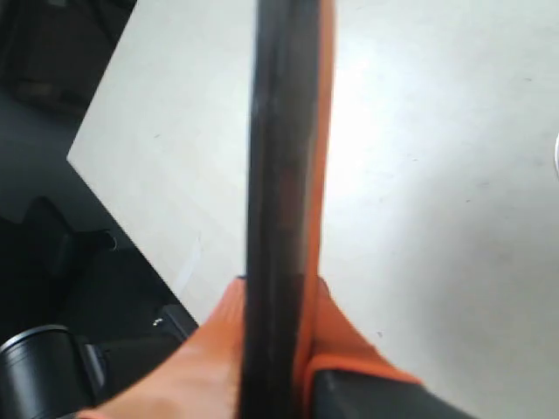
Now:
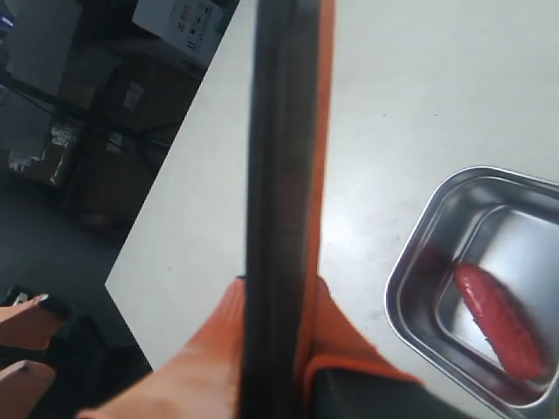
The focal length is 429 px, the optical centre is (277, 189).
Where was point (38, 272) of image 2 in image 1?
out of view
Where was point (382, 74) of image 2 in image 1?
out of view
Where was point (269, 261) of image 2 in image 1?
moved
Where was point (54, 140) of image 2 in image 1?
out of view
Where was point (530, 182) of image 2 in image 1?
out of view
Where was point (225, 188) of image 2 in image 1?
[236, 31]
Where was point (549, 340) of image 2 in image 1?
out of view
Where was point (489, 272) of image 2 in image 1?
out of view
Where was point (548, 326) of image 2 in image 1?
out of view
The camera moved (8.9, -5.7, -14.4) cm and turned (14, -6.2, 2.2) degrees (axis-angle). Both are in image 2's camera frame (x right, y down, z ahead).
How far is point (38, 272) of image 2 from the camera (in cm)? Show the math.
Same point in image 1: out of view, so can't triangulate
Estimated depth ≈ 142.9 cm
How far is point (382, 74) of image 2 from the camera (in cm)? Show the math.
Same point in image 1: out of view, so can't triangulate
Estimated depth ≈ 53.7 cm
